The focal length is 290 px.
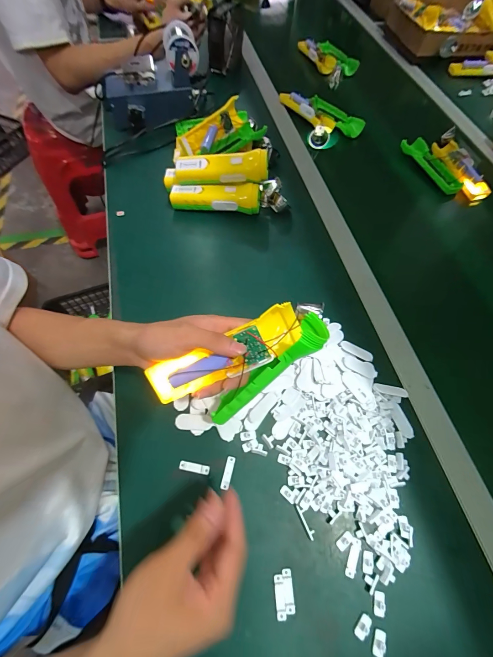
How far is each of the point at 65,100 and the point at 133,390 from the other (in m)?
0.982

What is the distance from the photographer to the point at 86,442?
1.152 feet

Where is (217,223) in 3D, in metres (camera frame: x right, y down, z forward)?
(-0.054, -0.201, 0.545)

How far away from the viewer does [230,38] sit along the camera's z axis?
0.728 metres

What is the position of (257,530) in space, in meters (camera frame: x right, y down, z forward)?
(0.012, 0.234, 0.330)

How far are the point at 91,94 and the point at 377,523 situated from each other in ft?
4.029

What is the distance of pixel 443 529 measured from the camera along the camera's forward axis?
33.2 centimetres

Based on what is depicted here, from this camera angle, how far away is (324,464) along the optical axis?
0.353m

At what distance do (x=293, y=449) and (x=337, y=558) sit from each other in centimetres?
12.0

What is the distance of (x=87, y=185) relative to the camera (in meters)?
1.459

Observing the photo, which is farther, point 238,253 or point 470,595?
point 238,253

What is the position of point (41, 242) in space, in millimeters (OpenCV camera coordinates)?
(-1033, -432, 1440)

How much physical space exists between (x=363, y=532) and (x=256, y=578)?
0.129 m

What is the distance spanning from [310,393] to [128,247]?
41.6 centimetres

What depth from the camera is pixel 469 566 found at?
12.47 inches

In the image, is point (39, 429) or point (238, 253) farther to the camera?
point (238, 253)

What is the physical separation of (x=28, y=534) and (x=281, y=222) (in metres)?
0.553

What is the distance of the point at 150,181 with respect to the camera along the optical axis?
59.4cm

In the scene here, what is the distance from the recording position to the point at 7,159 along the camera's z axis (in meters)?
1.690

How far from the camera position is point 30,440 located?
0.286m

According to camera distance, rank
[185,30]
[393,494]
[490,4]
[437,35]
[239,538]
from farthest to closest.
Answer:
[490,4]
[437,35]
[185,30]
[393,494]
[239,538]

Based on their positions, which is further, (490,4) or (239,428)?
(490,4)

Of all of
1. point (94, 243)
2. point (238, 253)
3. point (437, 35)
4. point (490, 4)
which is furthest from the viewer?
point (94, 243)
